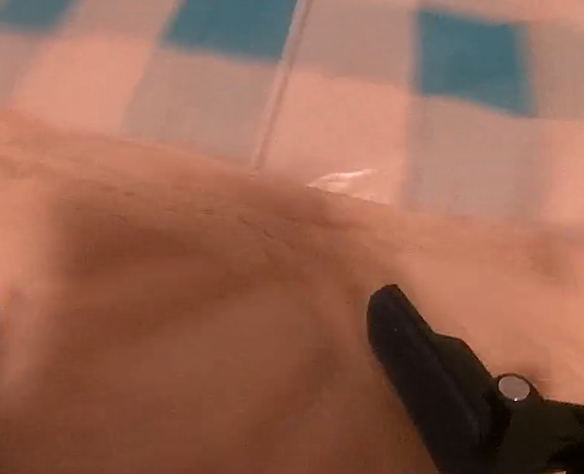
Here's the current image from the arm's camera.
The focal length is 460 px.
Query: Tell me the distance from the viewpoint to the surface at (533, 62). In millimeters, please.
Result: About 176mm.
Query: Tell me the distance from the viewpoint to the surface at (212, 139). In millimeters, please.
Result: About 164mm.
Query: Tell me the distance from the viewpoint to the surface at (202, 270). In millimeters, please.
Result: About 140mm.
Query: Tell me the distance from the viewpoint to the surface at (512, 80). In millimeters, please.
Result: About 173mm.
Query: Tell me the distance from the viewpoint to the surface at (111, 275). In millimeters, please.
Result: About 135mm.
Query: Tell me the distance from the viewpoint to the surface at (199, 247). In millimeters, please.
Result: About 143mm.
